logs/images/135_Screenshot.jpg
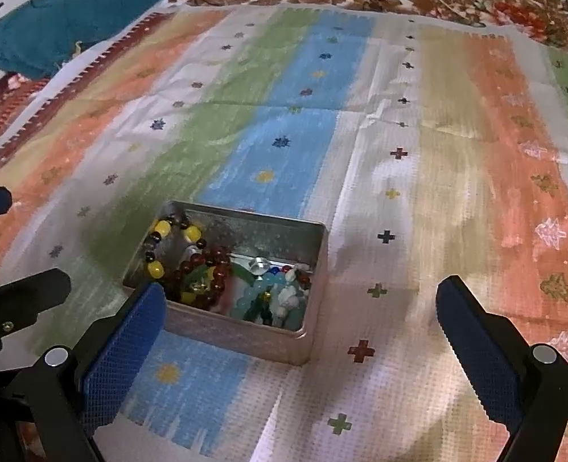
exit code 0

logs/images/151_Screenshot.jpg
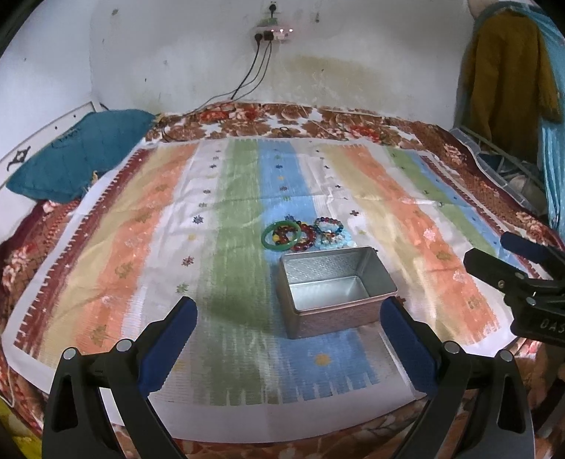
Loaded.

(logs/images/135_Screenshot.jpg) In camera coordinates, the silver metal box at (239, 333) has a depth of 23.4 cm.
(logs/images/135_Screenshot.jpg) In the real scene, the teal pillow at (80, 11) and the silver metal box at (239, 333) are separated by 88.8 cm, point to point.
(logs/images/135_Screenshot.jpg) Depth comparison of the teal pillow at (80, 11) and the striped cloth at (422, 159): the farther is the teal pillow.
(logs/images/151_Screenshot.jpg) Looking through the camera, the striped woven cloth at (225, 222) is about 44.8 cm away.
